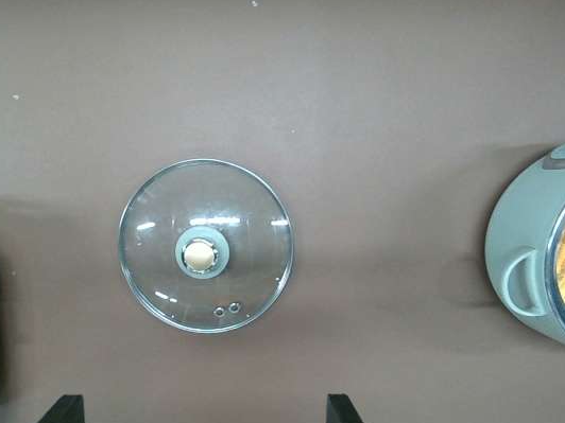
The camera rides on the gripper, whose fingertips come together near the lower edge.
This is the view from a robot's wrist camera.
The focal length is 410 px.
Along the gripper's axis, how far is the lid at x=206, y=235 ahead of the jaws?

Around 36.7 centimeters.

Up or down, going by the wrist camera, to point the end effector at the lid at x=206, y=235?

Up.

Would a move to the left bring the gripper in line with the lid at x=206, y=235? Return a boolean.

True

